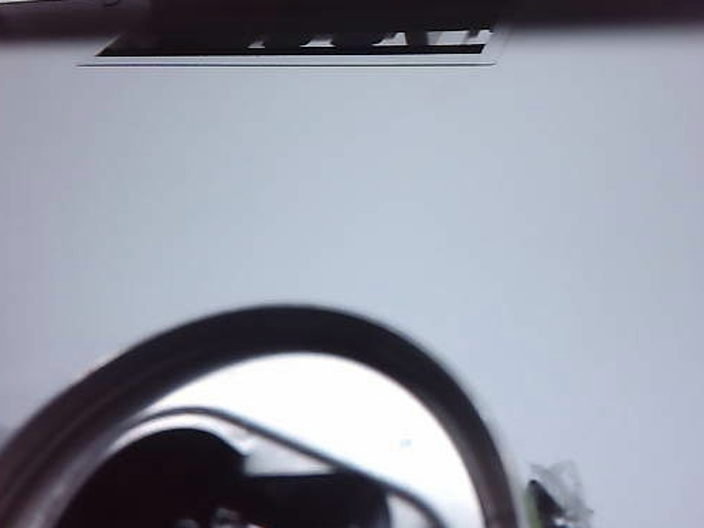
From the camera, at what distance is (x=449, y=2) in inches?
20.13

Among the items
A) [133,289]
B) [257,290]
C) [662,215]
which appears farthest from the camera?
[133,289]

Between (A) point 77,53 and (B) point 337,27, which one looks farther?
(A) point 77,53

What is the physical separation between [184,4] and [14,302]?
38.0 centimetres

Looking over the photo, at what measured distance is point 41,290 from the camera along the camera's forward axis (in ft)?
1.207

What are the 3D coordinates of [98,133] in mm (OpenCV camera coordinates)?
(-190, -98, 497)

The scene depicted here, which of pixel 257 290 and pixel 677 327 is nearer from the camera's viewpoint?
pixel 677 327

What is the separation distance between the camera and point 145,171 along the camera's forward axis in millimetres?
438

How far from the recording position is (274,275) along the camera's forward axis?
330mm

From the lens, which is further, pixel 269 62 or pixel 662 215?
pixel 269 62

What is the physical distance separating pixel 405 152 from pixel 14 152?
313 millimetres

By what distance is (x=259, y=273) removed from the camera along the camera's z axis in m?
0.333

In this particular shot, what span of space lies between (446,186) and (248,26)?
0.322m

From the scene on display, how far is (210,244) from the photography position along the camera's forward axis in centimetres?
36.2

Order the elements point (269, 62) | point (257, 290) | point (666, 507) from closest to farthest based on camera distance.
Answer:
point (666, 507) < point (257, 290) < point (269, 62)

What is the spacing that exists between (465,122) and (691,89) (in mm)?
130

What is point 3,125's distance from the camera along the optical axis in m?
0.550

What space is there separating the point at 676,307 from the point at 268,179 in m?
0.240

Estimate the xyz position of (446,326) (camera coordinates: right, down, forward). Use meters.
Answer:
(0.041, 0.027, 0.276)

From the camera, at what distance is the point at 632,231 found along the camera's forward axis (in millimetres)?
288

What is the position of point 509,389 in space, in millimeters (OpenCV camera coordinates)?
(60, 48, 246)

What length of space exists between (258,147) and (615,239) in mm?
237

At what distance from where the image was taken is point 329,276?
318 millimetres
